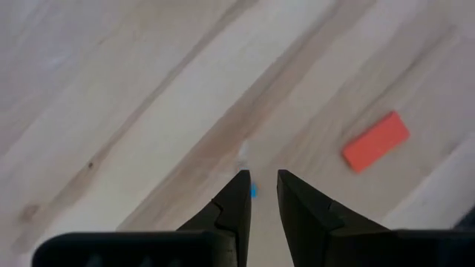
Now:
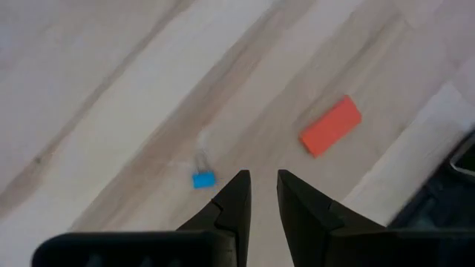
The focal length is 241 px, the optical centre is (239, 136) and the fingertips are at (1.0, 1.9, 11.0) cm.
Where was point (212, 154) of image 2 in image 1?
[253, 166]
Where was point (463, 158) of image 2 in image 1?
out of view
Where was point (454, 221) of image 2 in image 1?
out of view
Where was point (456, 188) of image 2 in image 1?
out of view
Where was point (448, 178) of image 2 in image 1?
out of view
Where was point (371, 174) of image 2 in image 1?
[419, 191]
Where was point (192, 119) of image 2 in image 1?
[235, 131]
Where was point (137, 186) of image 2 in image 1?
[180, 194]
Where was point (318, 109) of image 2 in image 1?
[363, 124]
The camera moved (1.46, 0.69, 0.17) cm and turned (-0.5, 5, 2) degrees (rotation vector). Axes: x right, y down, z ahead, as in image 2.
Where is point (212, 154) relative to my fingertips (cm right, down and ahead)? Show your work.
In image 1: (253, 166)
Lens distortion: small
Corrected for the turn = (253, 166) rotated by (0.5, -5, -2) degrees = (233, 164)
Disparity in x = 233 - 212 = 21 px
Pixels from centre = 233 - 239 = -6 px
Depth = (focal length * move right - pixels from centre * move ahead) / disparity = (241 * 1.46 - (-6) * 0.17) / 21 = (351.86 - (-1.02)) / 21 = 352.88 / 21 = 16.8 cm
Right of the camera = (x - centre x) * depth / focal length = (212 - 239) * 16.8 / 241 = -1.9 cm
Down from the camera = (y - centre y) * depth / focal length = (154 - 136) * 16.8 / 241 = 1.3 cm
From the fingertips = (right, down, depth) - fingertips = (-1.9, 1.3, 16.8) - (1.0, 1.9, 11.0) = (-2.9, -0.6, 5.8) cm
If I closed now, would that point be between the fingertips? no
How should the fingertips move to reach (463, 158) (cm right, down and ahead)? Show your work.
In image 1: out of view, so can't triangulate
Depth ~ 17.6 cm
Right of the camera ~ 16.6 cm
Down from the camera ~ 1.7 cm
From the fingertips = (right, down, depth) - fingertips = (16.6, 1.7, 17.6) - (1.0, 1.9, 11.0) = (15.6, -0.2, 6.6) cm
If I closed now, would that point be between the fingertips? no
